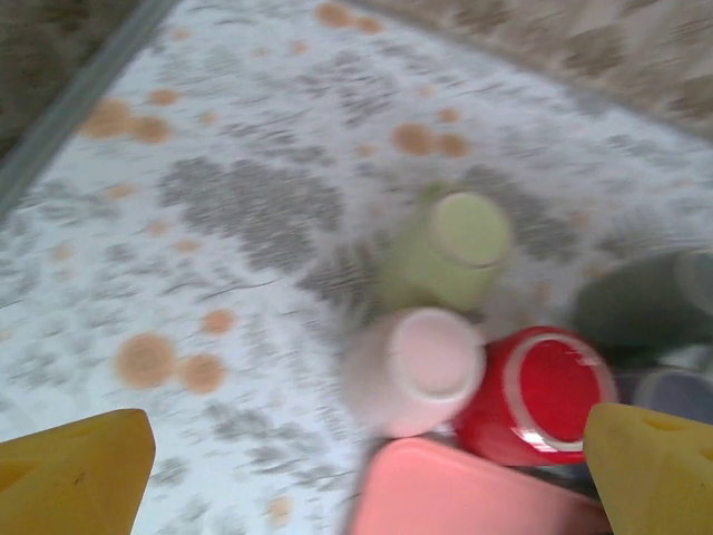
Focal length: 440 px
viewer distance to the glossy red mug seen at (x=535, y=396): 25.7 centimetres
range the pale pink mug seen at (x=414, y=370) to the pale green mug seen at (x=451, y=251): 7.7 centimetres
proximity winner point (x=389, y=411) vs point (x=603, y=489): point (x=603, y=489)
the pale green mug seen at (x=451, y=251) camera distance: 26.4 centimetres
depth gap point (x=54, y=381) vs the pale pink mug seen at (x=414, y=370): 5.7 centimetres
